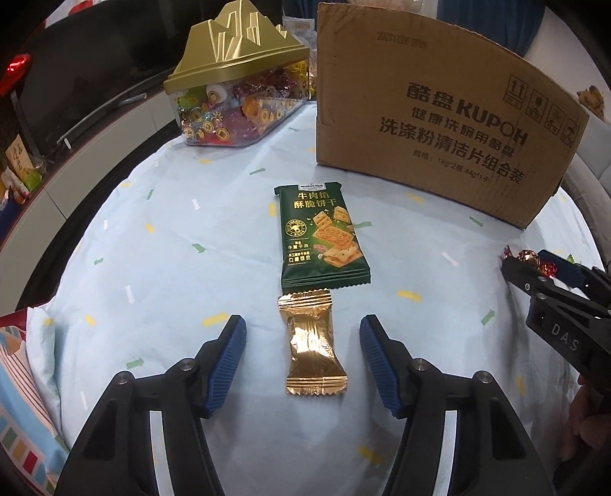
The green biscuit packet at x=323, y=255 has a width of 4.5 centimetres.
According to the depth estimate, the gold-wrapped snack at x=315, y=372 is 10.1 centimetres from the camera.
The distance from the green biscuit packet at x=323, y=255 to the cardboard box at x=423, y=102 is 13.1 centimetres.
